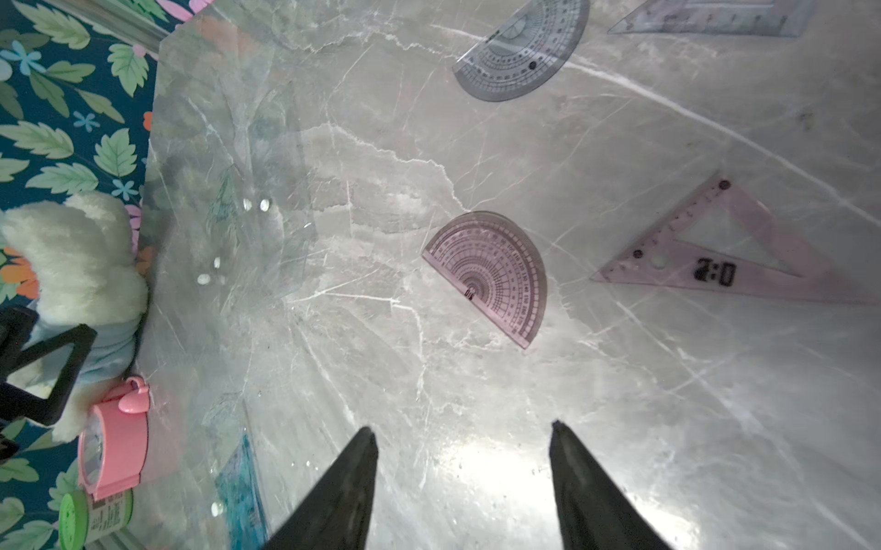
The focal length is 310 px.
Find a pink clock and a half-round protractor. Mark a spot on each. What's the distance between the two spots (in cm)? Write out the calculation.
Pink clock: at (114, 436), depth ≈ 40.5 cm
Half-round protractor: at (482, 250), depth ≈ 21.2 cm
Offset in the image plane ≈ 51.5 cm
Depth offset = 40.5 - 21.2 = 19.3 cm
Total distance = sqrt(offset in the image plane^2 + depth offset^2) = sqrt(51.5^2 + 19.3^2) = 55.0 cm
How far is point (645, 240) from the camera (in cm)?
16.8
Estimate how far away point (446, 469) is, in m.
0.21
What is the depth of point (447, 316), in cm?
22.2
